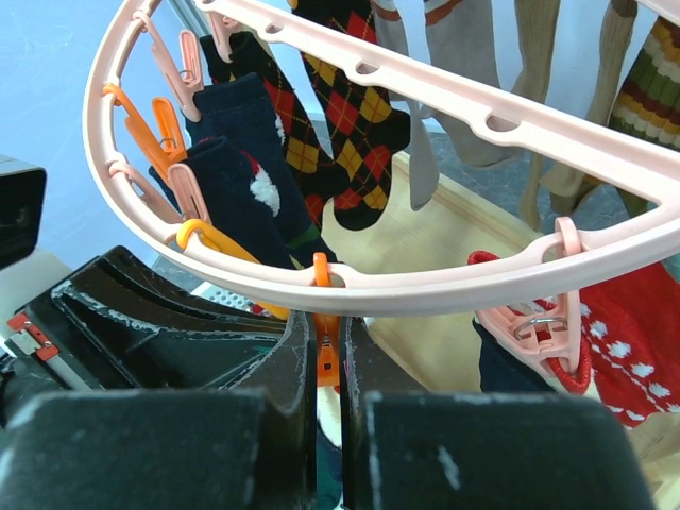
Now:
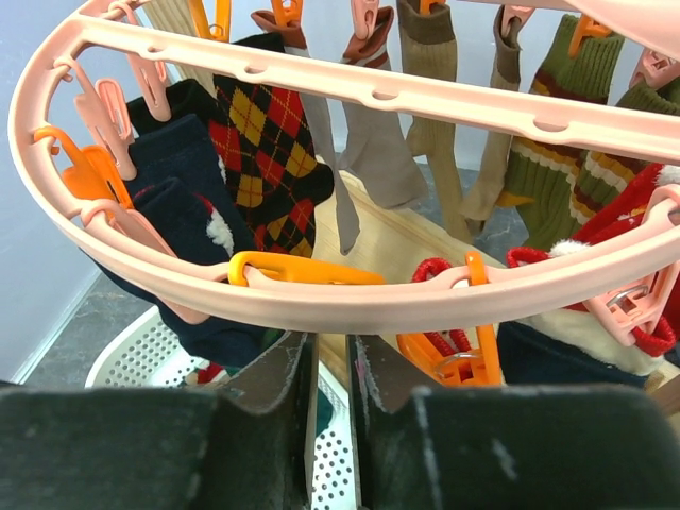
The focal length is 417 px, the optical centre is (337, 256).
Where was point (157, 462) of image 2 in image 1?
on the gripper
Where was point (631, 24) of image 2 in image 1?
out of view
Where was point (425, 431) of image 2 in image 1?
on the gripper
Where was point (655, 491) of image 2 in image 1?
on the gripper
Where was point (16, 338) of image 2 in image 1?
hidden
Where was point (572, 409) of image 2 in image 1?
on the gripper
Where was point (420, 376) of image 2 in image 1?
on the gripper
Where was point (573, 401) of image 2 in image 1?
on the gripper
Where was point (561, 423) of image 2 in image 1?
on the gripper
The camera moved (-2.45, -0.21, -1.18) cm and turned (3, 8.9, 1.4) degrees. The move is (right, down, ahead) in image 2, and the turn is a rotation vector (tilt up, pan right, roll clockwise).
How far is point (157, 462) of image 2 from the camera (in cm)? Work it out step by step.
In image 1: it moves with the camera, so can't triangulate
Depth by eye ≈ 3.1 cm
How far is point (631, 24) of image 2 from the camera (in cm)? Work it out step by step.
In image 1: out of view, so can't triangulate
Depth by eye ≈ 16.4 cm
